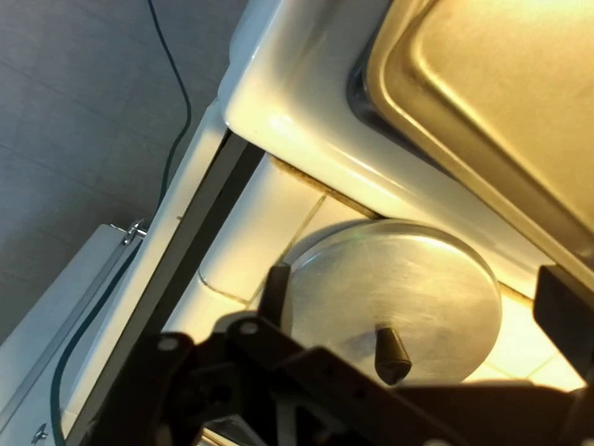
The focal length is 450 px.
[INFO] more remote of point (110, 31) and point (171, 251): Point (110, 31)
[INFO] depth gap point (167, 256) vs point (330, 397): 28.6 cm
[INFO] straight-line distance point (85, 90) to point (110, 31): 16.5 cm
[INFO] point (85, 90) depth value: 117.8 cm
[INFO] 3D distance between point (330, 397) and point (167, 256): 30.6 cm
